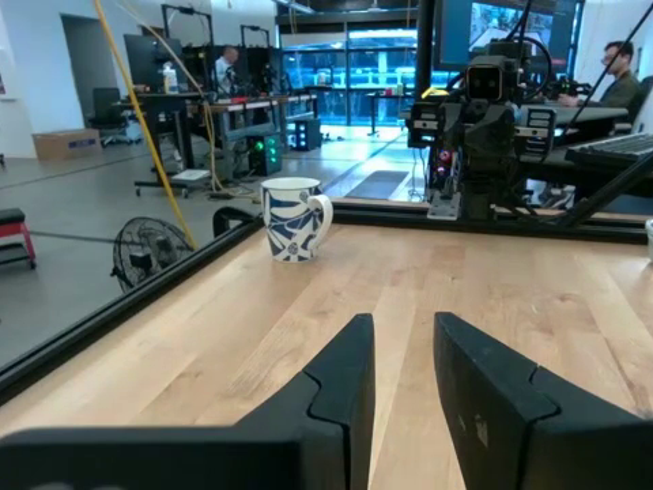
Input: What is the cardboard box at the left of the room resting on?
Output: The grey floor
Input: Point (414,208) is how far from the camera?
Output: about 83 cm
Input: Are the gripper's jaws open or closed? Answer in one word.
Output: Open
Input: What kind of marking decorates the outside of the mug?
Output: The mug is white with a blue, leaf-like pattern.
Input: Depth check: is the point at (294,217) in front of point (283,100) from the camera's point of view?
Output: yes
